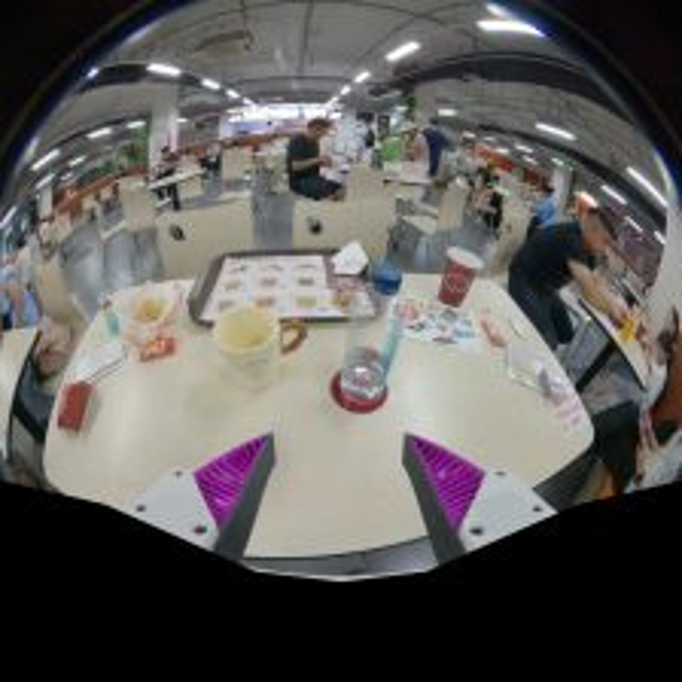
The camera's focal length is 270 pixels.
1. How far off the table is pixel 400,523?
Its height is 0.0 centimeters.
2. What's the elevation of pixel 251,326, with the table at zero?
Its height is 7.1 centimeters.
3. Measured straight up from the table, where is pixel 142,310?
It's 4.1 centimeters up.
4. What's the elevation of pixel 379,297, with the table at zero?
It's 18.6 centimeters up.
